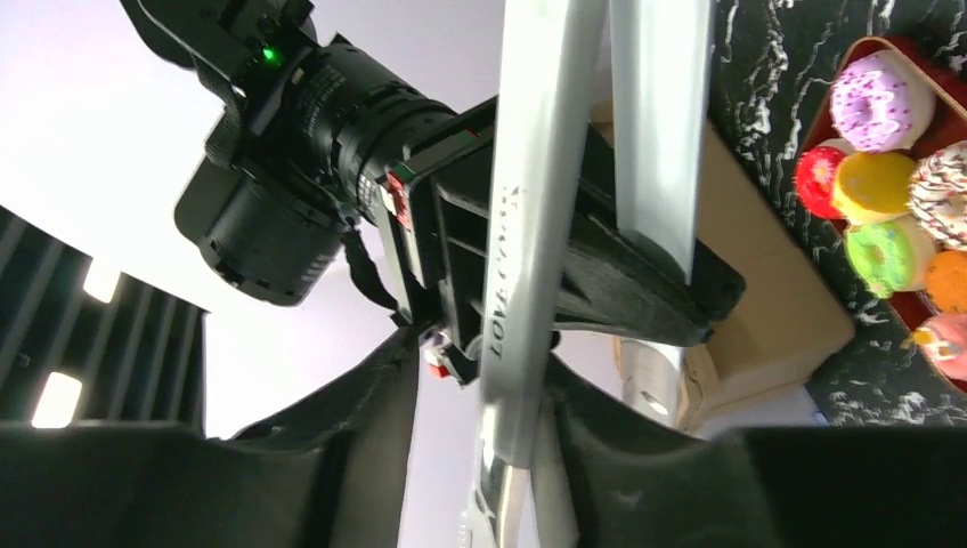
Out of the dark red tray at (911,305) and the striped donut at (937,179), the one positioned farther from the gripper's fingertips is the dark red tray.
The gripper backs away from the pink donut at (884,99) by moving to the left.
Toward the pink donut at (884,99), the dark red tray at (911,305) must move in the image in this vertical direction: up.
